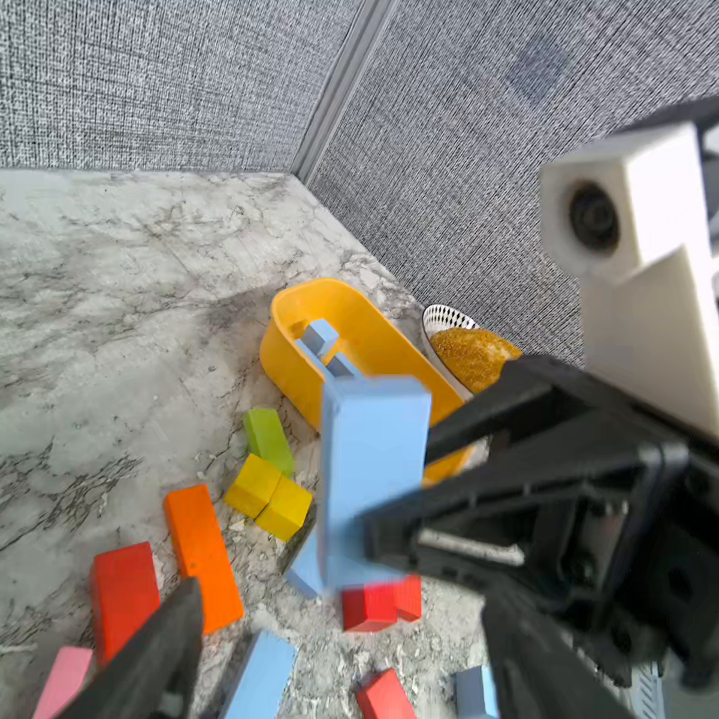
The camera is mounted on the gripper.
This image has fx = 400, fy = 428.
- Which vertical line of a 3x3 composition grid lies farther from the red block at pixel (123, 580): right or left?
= right
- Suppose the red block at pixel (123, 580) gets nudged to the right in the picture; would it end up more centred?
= yes
